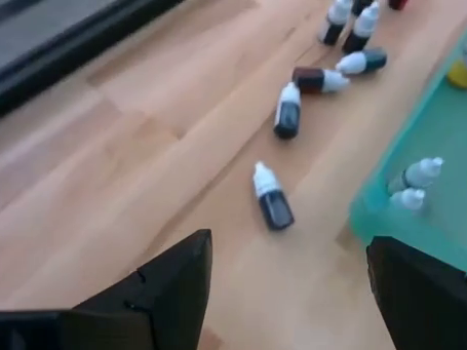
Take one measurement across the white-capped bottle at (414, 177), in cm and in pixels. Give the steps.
Actual size: about 4.3 cm
Edges: (388, 189), (442, 165)
Apparent size = sqrt((442 - 388)^2 + (189 - 165)^2) = 59 px
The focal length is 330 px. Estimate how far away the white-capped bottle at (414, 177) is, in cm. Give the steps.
Depth = focal length * actual size / apparent size = 330 * 4.3 / 59 = 24.1 cm
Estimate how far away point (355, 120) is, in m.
0.281
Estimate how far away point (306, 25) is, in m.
0.317
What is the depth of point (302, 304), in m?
0.212
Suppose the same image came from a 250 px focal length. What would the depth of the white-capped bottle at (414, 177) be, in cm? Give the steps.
Depth = focal length * actual size / apparent size = 250 * 4.3 / 59 = 18.2 cm
